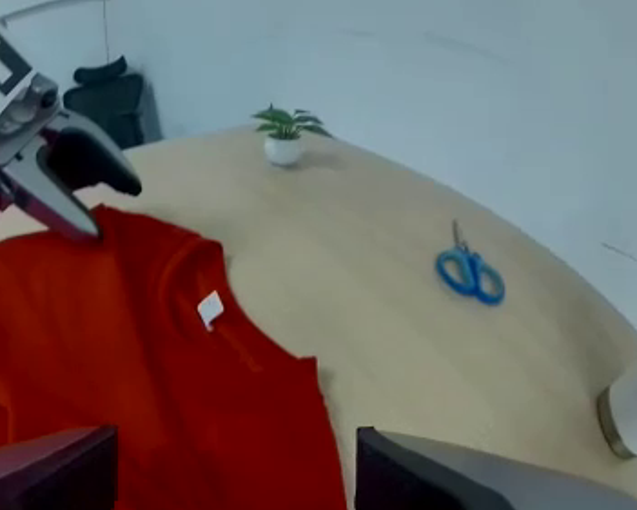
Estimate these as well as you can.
Q1. Need the camera-distance difference: the spot at (280,198) minus the white neck label located at (207,309). I need it in cm.
A1. about 17.3cm

Q2. Need the camera-distance difference: the spot at (244,144) minus the spot at (182,171). I need it in cm.
A2. about 12.7cm

Q3. Need the camera-distance difference: the spot at (432,376) minus the spot at (156,327). I need it in cm.
A3. about 2.9cm

Q4. How far does the spot at (35,84) lie from the point of view of this shot (cm)?
A4. about 12.2cm

